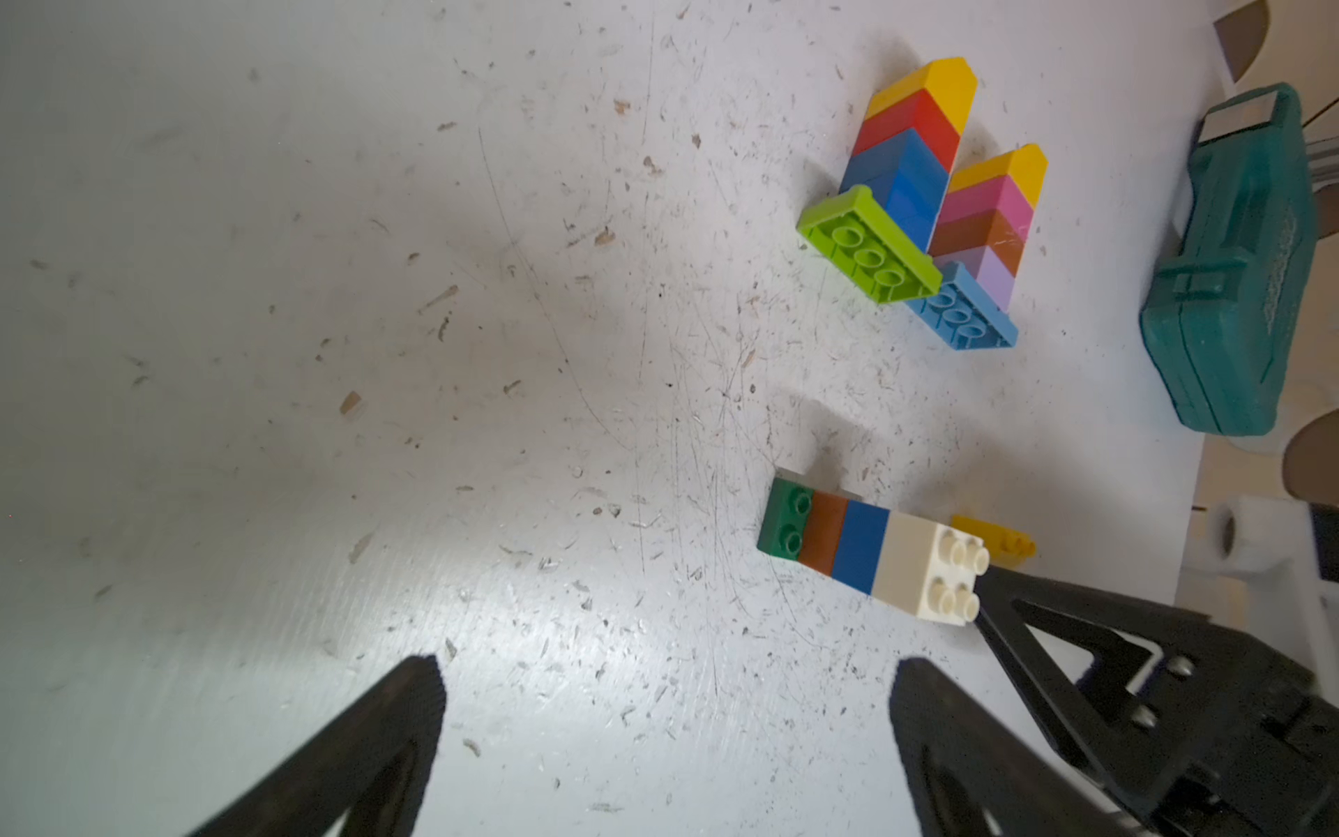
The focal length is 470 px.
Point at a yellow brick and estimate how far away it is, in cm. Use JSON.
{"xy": [946, 77], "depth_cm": 20.4}
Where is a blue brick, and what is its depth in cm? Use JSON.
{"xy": [964, 315], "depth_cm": 24.1}
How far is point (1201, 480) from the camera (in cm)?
55.2
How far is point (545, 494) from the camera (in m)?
0.160
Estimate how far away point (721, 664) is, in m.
0.203
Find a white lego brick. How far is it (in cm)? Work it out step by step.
Position in the image: (932, 559)
Edges: (879, 558), (974, 580)
Apparent span = √((974 - 879)² + (580 - 558)²) = 98 px
True span ≈ 3.5 cm
Depth = focal length · true span / apparent span = 470 · 3.5 / 98 = 16.8 cm
